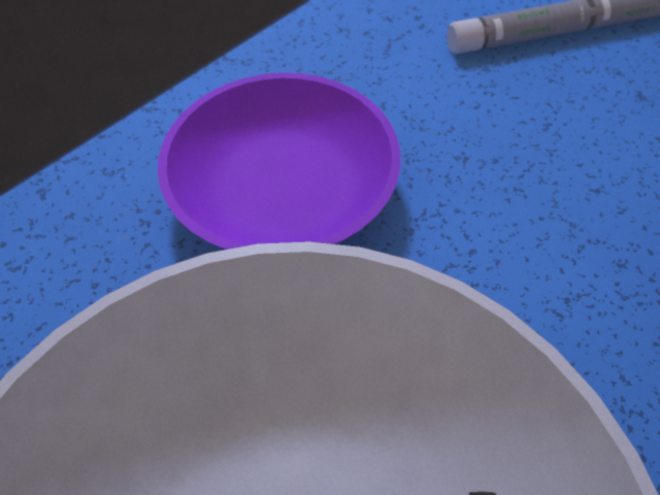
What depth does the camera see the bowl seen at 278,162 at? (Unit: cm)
About 22.0 centimeters
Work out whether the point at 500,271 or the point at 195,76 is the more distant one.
The point at 195,76
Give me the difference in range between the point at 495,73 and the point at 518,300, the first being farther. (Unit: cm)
About 5.9 centimeters
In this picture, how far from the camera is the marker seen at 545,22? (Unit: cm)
About 25.4 centimeters
